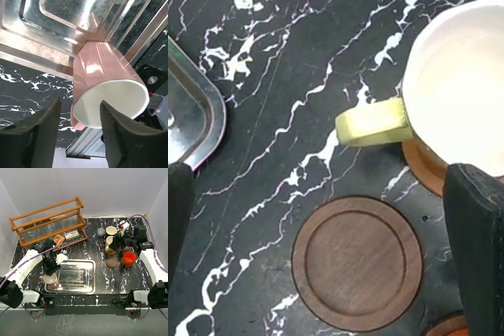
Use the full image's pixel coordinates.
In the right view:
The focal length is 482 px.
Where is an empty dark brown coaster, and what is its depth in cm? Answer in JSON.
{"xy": [355, 263], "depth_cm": 32.4}
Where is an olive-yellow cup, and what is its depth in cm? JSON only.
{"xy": [496, 89], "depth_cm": 22.6}
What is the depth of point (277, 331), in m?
0.330
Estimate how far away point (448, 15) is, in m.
0.226
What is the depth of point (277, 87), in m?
0.361
